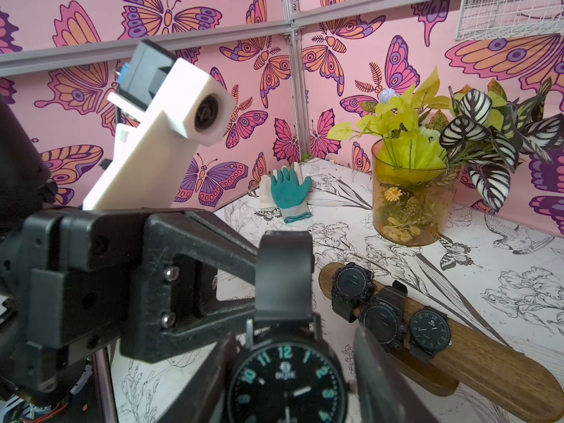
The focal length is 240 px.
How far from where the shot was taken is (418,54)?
50.3 cm

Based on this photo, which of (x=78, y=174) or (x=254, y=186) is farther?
(x=254, y=186)

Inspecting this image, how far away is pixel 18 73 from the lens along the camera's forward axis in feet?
1.41

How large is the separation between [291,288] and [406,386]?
41 millimetres

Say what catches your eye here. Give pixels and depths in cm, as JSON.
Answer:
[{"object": "black watch", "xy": [288, 381], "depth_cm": 7.3}, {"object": "stand", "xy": [494, 369], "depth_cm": 22.0}]

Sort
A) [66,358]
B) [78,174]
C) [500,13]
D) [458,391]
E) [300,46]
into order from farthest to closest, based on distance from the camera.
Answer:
[300,46] → [78,174] → [500,13] → [458,391] → [66,358]

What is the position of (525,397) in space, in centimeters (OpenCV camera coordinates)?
(22.0, 15.6, 20.3)

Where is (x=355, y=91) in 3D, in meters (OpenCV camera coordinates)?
(0.210, -0.320, 0.662)

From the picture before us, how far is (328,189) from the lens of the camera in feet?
2.23

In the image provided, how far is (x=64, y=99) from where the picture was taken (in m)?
0.49

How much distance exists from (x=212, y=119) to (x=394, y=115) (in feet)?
1.09

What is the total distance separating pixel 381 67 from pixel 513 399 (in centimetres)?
61.9

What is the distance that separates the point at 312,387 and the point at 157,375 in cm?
38.7

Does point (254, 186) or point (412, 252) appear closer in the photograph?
point (412, 252)

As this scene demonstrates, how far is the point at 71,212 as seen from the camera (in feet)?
0.33

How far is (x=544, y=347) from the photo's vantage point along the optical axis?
11.57 inches

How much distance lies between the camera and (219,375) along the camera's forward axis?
2.93 inches

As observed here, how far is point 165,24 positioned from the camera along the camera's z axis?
21.37 inches
